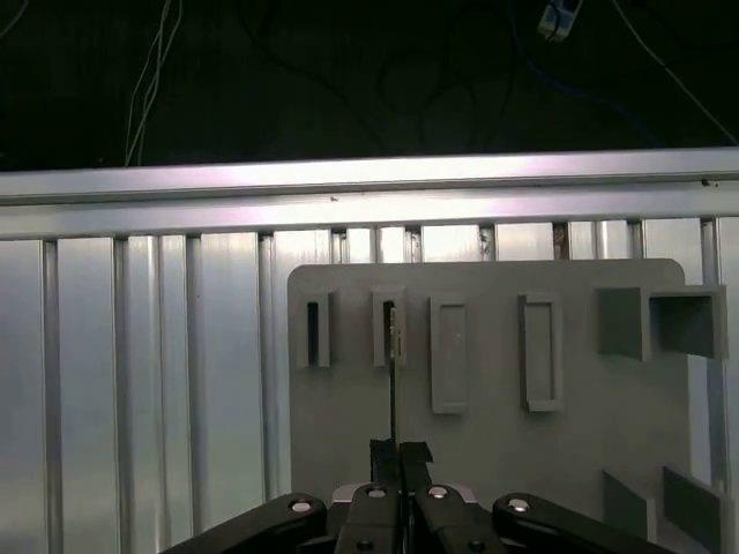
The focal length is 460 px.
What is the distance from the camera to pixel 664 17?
1.09 metres

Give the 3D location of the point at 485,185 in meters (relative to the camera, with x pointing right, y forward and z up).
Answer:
(0.064, 0.248, 0.053)

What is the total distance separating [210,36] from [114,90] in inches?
10.62

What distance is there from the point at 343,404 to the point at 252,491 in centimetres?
7.0

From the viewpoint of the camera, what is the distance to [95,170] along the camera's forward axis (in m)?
0.25

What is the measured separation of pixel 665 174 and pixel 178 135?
1.09 metres

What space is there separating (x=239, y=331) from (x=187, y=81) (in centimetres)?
106.0

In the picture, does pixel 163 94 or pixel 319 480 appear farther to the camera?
pixel 163 94

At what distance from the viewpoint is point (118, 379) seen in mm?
248

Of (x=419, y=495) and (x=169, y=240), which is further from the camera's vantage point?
(x=169, y=240)

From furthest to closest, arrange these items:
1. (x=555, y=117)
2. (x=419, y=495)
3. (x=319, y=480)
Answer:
1. (x=555, y=117)
2. (x=319, y=480)
3. (x=419, y=495)

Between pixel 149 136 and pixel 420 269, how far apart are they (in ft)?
3.54

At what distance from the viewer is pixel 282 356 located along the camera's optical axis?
9.68 inches

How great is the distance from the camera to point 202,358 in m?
0.25

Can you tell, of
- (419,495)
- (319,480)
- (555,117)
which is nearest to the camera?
(419,495)

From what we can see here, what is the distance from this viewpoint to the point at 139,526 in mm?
246

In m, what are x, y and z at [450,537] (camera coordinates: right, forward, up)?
(0.017, 0.091, -0.051)

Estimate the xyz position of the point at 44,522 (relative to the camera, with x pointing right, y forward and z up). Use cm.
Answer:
(-17.5, 24.5, -12.9)

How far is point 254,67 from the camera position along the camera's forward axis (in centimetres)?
109.2

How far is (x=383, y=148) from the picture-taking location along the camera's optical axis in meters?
1.08

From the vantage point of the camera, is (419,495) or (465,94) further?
(465,94)

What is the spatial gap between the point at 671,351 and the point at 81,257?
31.8 cm

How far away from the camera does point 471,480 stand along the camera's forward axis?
9.27 inches
